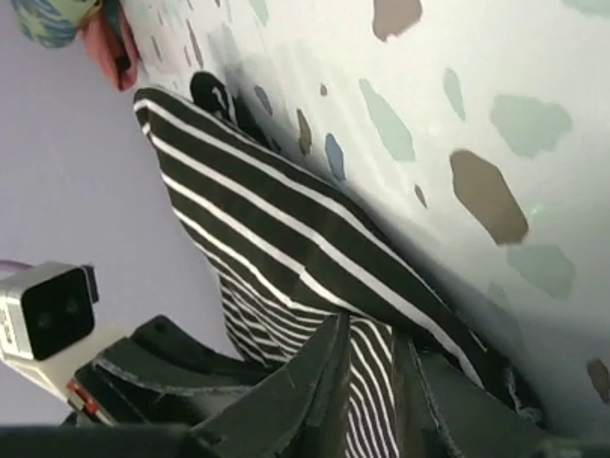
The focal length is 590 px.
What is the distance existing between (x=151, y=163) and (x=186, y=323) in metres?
0.225

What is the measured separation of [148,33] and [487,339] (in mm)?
359

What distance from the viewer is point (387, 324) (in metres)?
0.140

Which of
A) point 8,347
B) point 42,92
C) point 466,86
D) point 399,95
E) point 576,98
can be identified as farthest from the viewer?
point 42,92

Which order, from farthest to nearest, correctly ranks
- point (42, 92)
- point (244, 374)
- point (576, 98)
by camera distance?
point (42, 92) > point (244, 374) > point (576, 98)

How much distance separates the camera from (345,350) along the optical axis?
12.1 cm

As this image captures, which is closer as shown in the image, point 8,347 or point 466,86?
point 466,86

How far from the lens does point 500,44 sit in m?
0.083

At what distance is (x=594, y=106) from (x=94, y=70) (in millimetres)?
766

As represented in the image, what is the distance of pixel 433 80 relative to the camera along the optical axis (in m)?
0.104

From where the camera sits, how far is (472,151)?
3.95 inches

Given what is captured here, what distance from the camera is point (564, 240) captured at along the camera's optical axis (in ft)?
0.281

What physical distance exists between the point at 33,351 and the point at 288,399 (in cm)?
27.2

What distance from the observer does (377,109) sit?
0.424ft

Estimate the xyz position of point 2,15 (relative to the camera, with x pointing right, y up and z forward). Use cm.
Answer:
(-34.0, 24.0, 72.1)

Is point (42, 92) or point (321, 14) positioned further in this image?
point (42, 92)

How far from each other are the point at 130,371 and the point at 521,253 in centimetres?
25.2

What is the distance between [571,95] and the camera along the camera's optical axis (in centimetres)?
7.3

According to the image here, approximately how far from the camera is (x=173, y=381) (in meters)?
0.301

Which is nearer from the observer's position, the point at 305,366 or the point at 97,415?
the point at 305,366

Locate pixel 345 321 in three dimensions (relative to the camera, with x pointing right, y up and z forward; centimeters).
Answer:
(0.9, -2.1, 13.5)

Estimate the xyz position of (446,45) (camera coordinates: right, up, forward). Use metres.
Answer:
(0.023, 0.030, 0.095)

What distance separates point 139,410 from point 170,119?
6.16 inches
